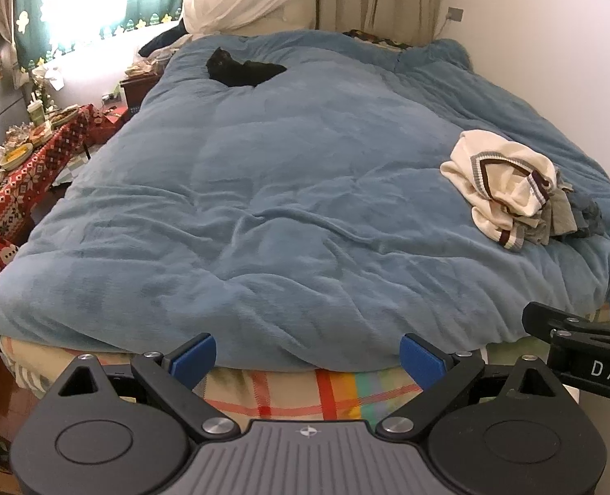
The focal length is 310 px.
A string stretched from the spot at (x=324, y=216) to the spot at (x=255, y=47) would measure 134.9 centimetres.
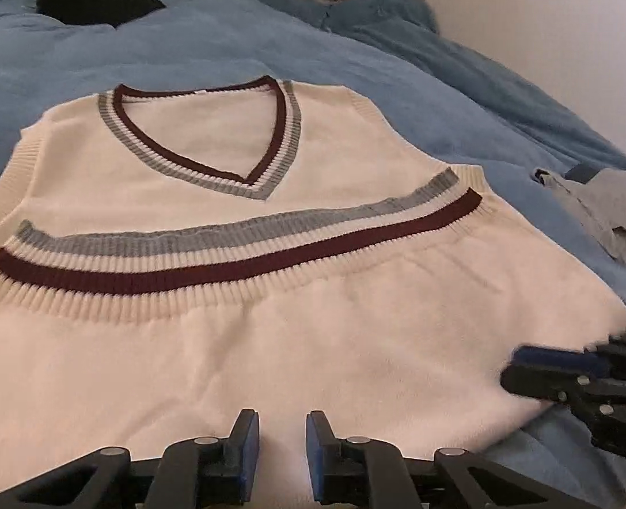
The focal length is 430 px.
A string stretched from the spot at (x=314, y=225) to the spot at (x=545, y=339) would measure 16.5 centimetres.
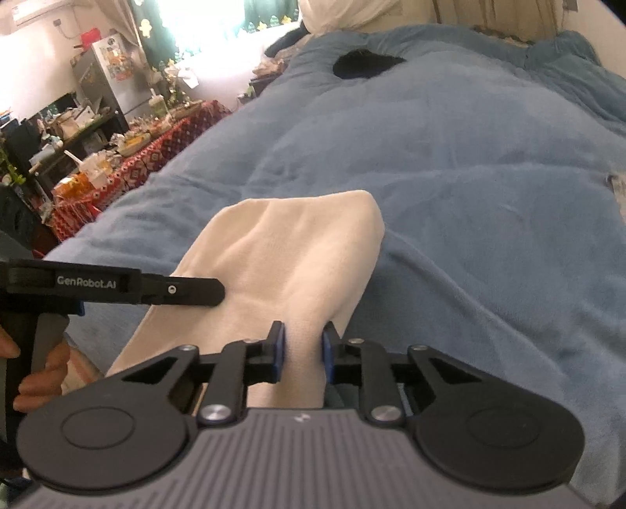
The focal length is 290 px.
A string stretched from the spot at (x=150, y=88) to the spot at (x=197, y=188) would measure 253.6 centimetres.
